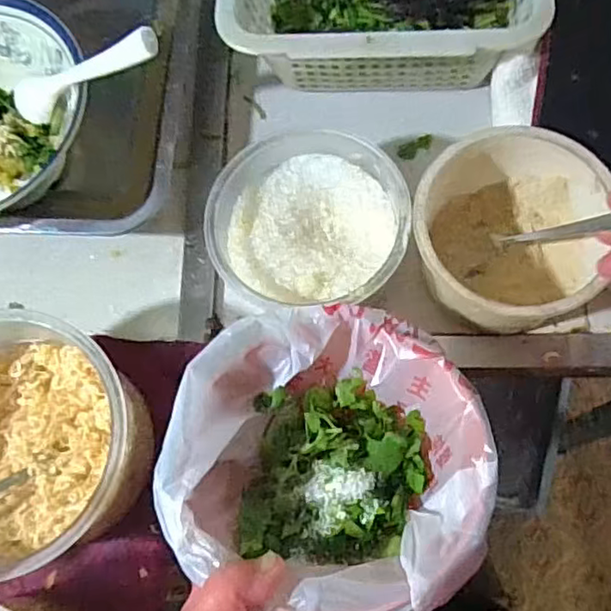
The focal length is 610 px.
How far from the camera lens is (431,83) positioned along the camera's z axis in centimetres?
50.1

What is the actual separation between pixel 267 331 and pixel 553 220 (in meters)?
0.231

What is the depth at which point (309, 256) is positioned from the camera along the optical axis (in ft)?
1.427

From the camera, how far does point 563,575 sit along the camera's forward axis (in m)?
1.175

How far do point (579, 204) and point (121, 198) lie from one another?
0.368 metres

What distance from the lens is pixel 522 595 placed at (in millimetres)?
1171

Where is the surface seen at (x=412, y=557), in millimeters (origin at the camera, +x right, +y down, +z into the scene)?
(57, 134, 315)

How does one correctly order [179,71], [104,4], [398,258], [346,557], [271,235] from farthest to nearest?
[104,4]
[179,71]
[271,235]
[398,258]
[346,557]

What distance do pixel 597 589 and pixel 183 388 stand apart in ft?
3.820

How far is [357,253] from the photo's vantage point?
0.435m

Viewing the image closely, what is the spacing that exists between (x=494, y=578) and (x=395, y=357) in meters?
1.003

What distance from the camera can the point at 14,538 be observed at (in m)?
0.391

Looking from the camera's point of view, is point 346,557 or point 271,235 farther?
point 271,235

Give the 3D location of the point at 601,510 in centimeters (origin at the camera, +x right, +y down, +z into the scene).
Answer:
(61.3, 42.4, 120.4)

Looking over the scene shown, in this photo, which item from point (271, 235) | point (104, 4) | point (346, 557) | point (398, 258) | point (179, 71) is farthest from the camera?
point (104, 4)

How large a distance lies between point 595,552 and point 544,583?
12.5 cm

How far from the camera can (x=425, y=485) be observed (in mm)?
364

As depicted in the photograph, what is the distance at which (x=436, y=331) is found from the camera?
1.538 feet

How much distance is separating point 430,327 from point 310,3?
0.280 metres

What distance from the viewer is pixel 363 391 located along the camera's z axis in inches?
15.59

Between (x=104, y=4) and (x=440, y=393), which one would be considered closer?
(x=440, y=393)

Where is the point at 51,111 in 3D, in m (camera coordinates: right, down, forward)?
(-0.194, -0.149, 0.499)
